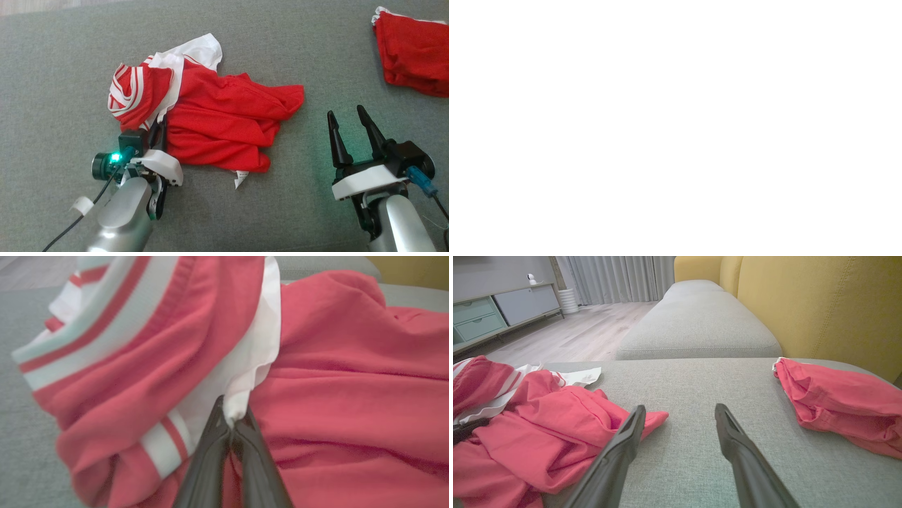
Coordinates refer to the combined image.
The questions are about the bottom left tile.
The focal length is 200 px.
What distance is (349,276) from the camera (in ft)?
0.364

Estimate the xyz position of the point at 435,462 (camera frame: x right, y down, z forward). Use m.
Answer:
(0.089, 0.034, 0.075)

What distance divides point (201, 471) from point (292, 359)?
7.7cm

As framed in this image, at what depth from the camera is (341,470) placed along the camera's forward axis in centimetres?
7.8

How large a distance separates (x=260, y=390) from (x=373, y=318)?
0.071 m

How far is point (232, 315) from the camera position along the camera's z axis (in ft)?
0.307

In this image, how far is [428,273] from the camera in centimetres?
46.4

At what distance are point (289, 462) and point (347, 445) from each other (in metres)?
0.027

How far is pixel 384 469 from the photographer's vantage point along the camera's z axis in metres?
0.076

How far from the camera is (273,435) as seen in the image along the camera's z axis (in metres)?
0.089

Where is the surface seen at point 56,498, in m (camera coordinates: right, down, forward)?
(-0.069, 0.048, 0.078)

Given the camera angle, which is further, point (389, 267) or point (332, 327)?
point (389, 267)

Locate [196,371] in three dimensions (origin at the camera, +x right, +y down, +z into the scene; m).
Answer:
(-0.012, -0.004, 0.085)

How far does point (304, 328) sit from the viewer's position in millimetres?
107

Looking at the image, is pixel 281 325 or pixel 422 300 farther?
pixel 422 300

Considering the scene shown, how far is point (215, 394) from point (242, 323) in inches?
1.47

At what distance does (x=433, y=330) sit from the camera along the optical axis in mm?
96

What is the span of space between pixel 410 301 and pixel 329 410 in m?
0.302

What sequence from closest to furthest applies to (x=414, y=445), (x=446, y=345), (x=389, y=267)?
(x=414, y=445) < (x=446, y=345) < (x=389, y=267)

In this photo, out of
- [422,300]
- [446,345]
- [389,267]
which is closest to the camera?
[446,345]

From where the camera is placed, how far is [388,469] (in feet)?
0.249

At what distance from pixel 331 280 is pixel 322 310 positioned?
0.020 meters

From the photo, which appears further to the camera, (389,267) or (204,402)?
(389,267)
